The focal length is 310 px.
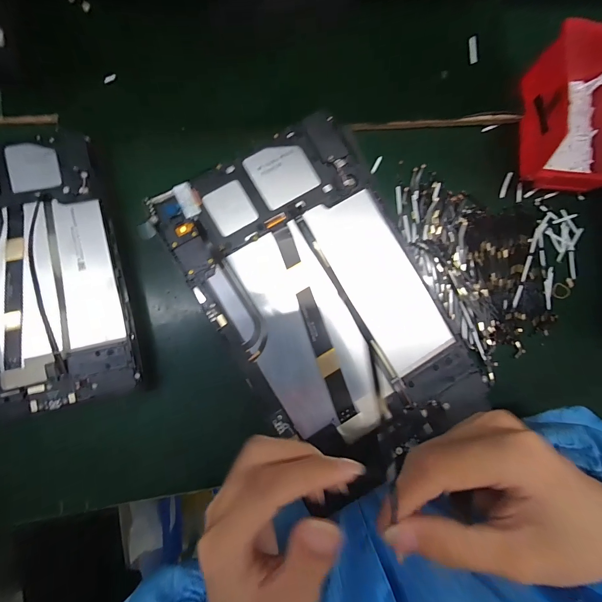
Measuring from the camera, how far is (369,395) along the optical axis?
222mm

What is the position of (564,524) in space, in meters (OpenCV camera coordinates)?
(0.112, 0.094, 0.133)

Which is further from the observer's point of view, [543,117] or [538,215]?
[538,215]

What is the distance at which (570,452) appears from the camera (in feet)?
0.646

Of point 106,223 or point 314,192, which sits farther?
point 106,223

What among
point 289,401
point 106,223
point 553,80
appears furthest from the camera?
point 553,80

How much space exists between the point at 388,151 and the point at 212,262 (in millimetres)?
251

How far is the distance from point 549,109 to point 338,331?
33.5cm

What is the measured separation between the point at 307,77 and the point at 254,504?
408mm

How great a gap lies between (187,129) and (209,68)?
0.068 m

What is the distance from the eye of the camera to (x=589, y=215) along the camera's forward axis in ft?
1.230

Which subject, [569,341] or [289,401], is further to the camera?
[569,341]

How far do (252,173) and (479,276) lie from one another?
0.272 meters

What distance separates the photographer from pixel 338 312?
225mm

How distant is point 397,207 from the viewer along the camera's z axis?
347mm

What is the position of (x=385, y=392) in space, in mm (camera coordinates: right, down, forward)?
(60, 65, 222)

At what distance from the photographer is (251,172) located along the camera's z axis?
22.1 cm

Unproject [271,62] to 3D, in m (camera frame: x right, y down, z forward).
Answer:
(-0.032, -0.266, 0.351)

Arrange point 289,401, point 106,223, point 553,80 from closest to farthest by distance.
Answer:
point 289,401 < point 106,223 < point 553,80

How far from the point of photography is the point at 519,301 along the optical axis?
353 millimetres

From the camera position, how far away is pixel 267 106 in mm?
367

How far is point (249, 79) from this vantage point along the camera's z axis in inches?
14.00

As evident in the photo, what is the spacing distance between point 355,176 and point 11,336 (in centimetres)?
31.8
